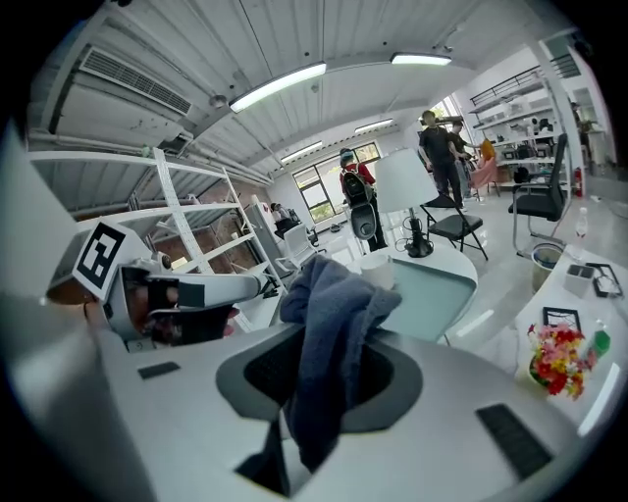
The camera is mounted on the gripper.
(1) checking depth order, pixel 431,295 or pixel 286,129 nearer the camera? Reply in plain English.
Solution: Pixel 431,295, it seems.
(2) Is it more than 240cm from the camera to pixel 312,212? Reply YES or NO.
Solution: YES
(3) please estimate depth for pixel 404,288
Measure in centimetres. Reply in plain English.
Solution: 36.9cm or so.
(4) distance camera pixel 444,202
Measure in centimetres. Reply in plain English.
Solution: About 83.7cm.
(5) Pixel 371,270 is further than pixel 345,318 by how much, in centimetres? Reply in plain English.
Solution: 28.3cm behind.
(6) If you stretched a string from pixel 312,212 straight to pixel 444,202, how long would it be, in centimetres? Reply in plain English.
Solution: Looks like 410.8cm.
